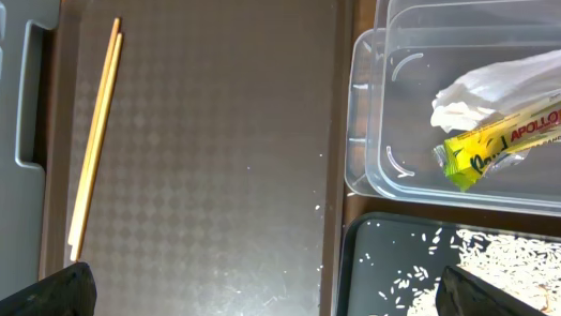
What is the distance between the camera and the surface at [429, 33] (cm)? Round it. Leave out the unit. 29
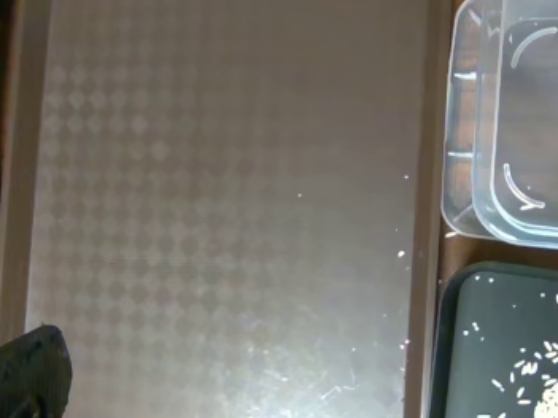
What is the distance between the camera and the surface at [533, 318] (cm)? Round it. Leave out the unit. 28
